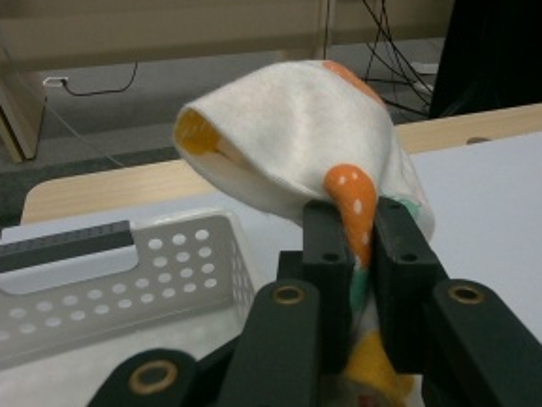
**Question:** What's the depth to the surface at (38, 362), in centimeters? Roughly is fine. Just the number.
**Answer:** 28

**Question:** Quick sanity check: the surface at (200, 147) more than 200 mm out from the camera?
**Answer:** nope

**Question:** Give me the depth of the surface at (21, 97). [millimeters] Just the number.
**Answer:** 1672

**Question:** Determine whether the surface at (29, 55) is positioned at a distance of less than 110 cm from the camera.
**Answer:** nope

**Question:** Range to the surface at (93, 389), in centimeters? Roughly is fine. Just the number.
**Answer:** 27

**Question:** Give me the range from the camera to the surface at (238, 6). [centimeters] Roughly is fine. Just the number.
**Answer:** 156

